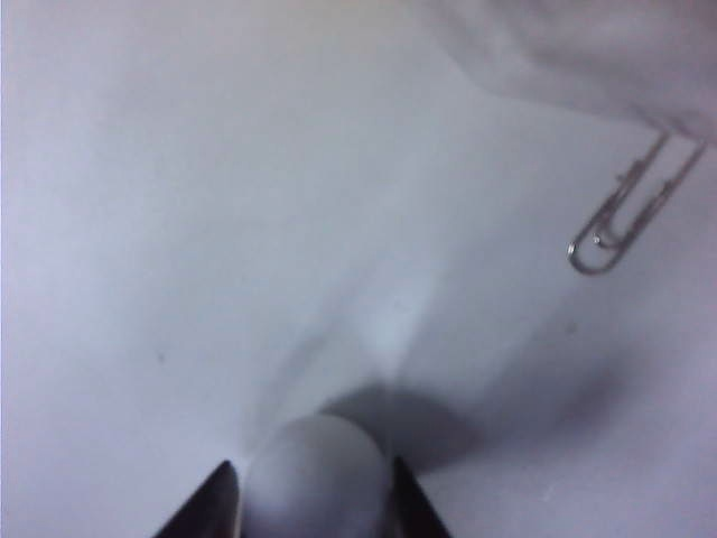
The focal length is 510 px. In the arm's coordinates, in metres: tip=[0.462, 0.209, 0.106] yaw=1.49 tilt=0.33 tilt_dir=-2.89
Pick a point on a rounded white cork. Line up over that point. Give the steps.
Rounded white cork: pixel (319, 476)
Spot straight below the gripper: (317, 465)
Gap right in the picture ≈ 0.002 m
Gap up in the picture ≈ 0.005 m, after correcting for the viewing angle (in raw pixels, the point is below the landing spot)
Picture right, in the arm's axes = (cos(yaw), sin(yaw)) = (cos(1.49), sin(1.49)) = (0.081, 0.997)
Picture up, in the arm's axes = (-sin(yaw), cos(yaw)) = (-0.997, 0.081)
Move = gap right * picture right + gap up * picture up = 0.002 * (0.081, 0.997) + 0.005 * (-0.997, 0.081) = (-0.005, 0.002) m
Target = tip + move = (0.462, 0.209) + (-0.005, 0.002) = (0.457, 0.211) m
Length of the move = sqrt((-0.005)^2 + 0.002^2) = 0.005 m
Lined up before the move (within 0.02 m)? 0.005 < 0.02, so yes
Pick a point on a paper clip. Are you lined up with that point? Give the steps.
Paper clip: pixel (627, 214)
Spot straight below the gripper: (317, 465)
Gap right in the picture ≈ 0.052 m
Gap up in the picture ≈ 0.047 m
Picture right, in the arm's axes = (cos(yaw), sin(yaw)) = (cos(1.49), sin(1.49)) = (0.081, 0.997)
Picture up, in the arm's axes = (-sin(yaw), cos(yaw)) = (-0.997, 0.081)
Move = gap right * picture right + gap up * picture up = 0.052 * (0.081, 0.997) + 0.047 * (-0.997, 0.081) = (-0.043, 0.056) m
Target = tip + move = (0.462, 0.209) + (-0.043, 0.056) = (0.419, 0.265) m
Length of the move = sqrt((-0.043)^2 + 0.056^2) = 0.071 m
Lined up (within 0.02 m)? 0.071 >= 0.02, so no
